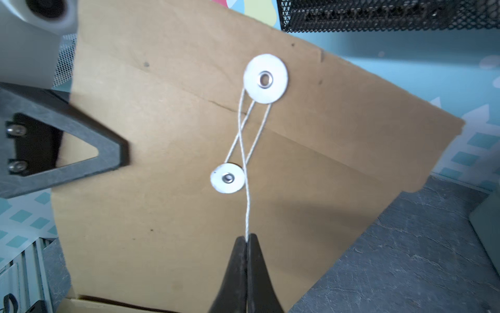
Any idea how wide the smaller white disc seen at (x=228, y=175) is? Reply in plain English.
The smaller white disc seen at (x=228, y=175) is approximately 2.3 cm in width.
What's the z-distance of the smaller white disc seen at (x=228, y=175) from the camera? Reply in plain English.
The z-distance from the camera to the smaller white disc seen at (x=228, y=175) is 11.7 cm.
